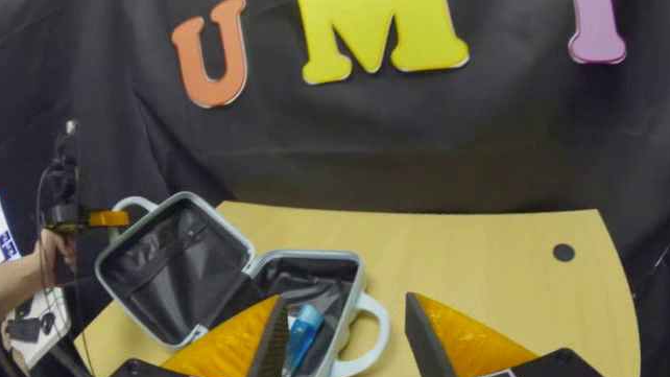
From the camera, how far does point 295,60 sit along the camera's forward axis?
2.698 feet

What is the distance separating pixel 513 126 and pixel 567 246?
1.067ft

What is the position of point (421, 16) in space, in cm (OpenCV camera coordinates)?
(18.6, -41.9, 63.8)

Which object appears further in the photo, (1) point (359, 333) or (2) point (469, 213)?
(2) point (469, 213)

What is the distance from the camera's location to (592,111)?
576 mm

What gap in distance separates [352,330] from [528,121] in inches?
23.96

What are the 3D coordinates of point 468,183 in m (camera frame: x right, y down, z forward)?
(0.327, -0.016, 0.799)

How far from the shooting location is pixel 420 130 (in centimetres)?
77.6

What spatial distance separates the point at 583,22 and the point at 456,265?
2.099 feet

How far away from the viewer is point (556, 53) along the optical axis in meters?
0.548

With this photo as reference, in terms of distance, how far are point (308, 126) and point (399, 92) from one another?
26.8 centimetres

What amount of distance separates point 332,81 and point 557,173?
601 millimetres

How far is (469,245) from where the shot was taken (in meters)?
0.719

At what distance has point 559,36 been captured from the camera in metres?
0.522

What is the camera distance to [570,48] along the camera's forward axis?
0.524m

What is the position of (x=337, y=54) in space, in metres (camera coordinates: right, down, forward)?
(0.007, -0.363, 0.766)

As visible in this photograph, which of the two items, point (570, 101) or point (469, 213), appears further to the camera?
point (469, 213)

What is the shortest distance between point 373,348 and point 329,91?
0.657 meters

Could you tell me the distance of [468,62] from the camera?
64.9 centimetres

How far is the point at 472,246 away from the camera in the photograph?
71.4cm

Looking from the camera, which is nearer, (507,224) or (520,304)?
(520,304)
